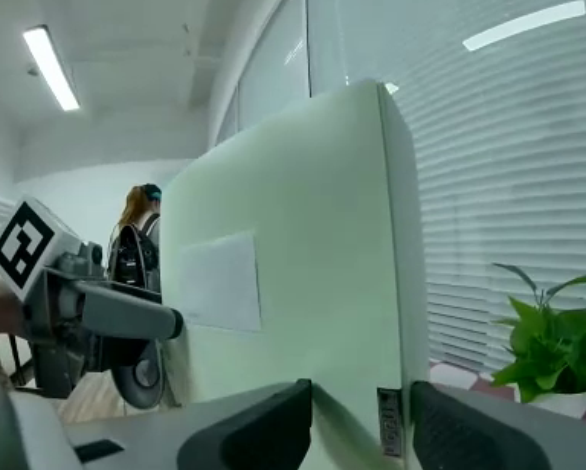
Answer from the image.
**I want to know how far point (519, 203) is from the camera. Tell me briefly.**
Depth: 0.253 m.

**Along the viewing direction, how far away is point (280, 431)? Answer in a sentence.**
I'd estimate 0.080 m.

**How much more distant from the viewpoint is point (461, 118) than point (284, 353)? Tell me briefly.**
by 0.221 m

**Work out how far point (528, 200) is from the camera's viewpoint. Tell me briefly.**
Estimated at 0.238 m.

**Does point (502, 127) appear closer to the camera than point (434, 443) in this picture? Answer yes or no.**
No.

